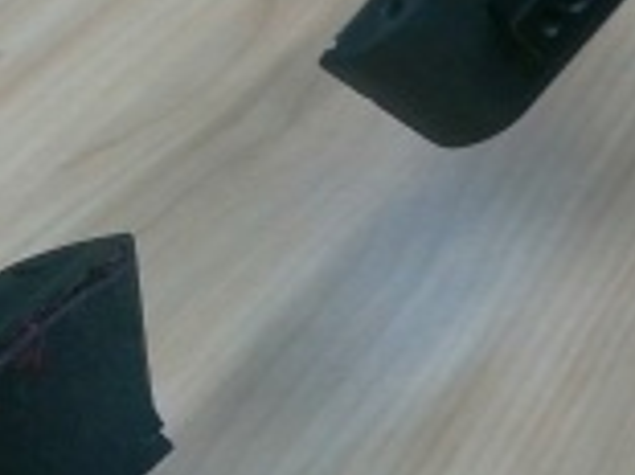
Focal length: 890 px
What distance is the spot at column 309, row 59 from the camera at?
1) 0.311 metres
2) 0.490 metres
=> 1)
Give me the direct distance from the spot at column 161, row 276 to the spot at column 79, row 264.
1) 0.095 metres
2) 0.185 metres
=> 2)
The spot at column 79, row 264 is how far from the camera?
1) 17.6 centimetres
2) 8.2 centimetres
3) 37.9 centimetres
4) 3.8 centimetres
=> 2)
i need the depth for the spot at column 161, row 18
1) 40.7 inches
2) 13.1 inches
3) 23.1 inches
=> 2)
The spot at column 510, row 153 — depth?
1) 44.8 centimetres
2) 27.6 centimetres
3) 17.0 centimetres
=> 2)
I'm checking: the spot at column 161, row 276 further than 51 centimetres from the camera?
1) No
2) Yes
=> 1)
